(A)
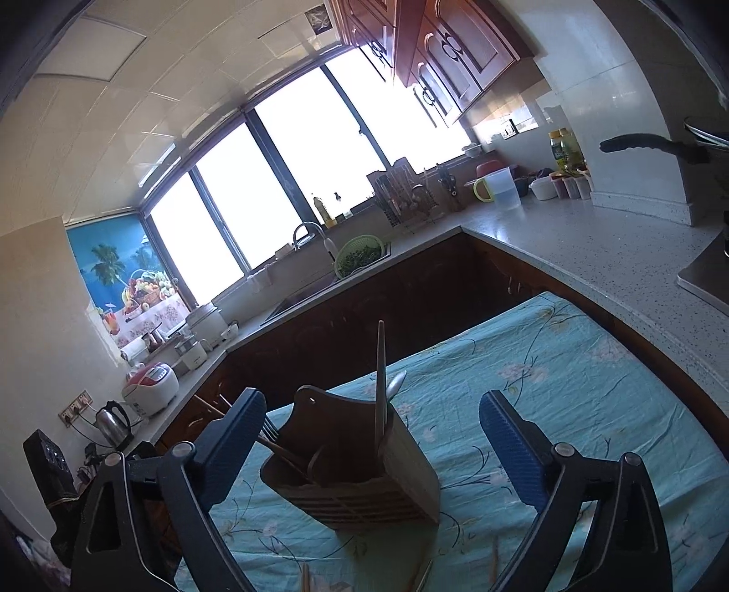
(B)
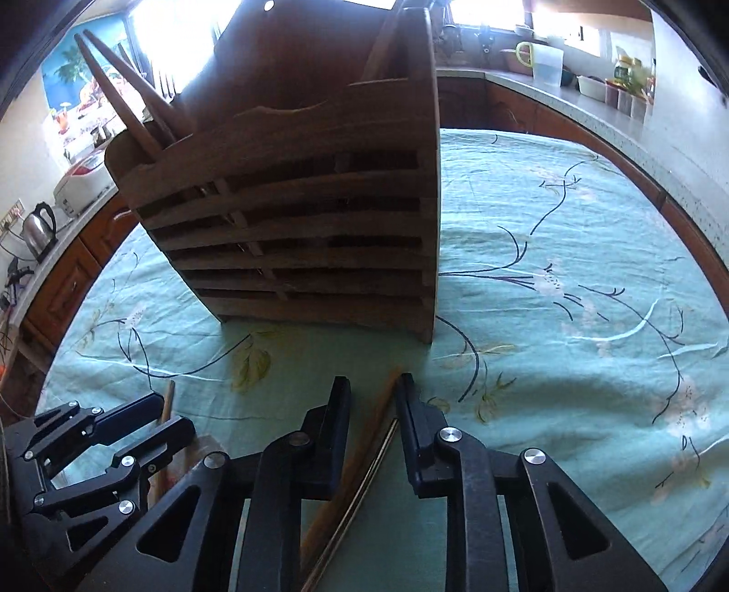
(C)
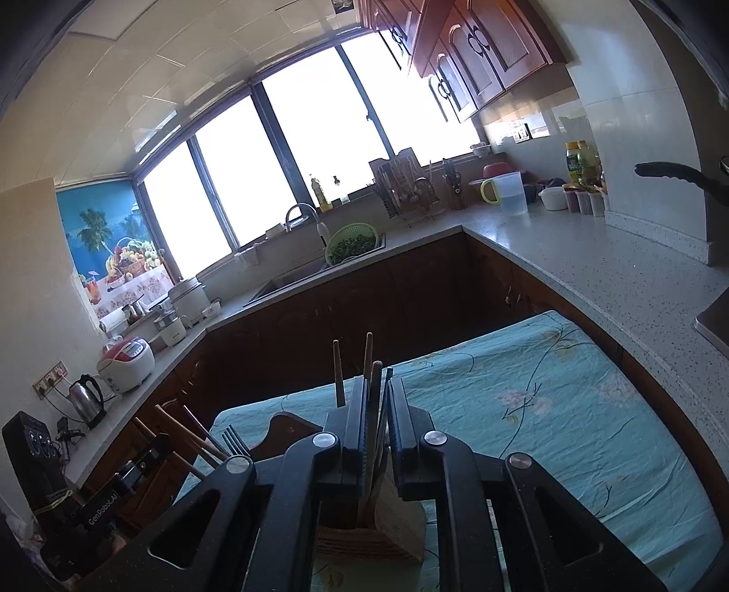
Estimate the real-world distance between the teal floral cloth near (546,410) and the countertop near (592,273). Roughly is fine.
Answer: ~29 cm
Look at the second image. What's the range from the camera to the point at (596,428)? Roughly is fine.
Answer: ~9 cm
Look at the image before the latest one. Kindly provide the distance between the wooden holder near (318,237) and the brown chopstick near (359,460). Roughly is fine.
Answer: ~9 cm
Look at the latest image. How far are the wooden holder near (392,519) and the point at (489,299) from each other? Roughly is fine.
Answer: ~102 cm
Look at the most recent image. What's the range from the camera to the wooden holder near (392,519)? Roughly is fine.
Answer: ~16 cm
